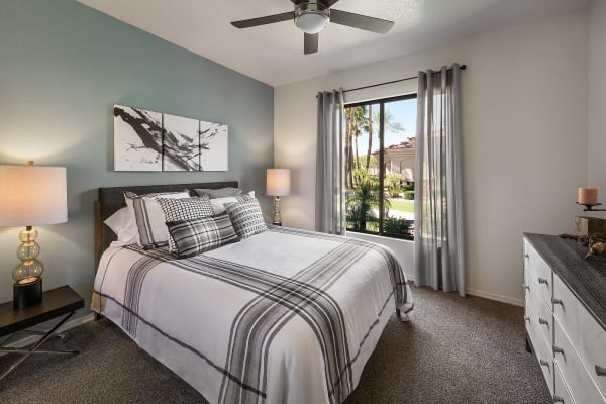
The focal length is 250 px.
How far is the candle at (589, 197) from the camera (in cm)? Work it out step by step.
Edge pixels: (577, 196), (598, 196)
Actual size ≈ 13.6 cm
Size in pixels = 598 − 577 = 21 px
Depth = focal length × actual size / size in pixels = 250 × 13.6 / 21 = 161.9 cm
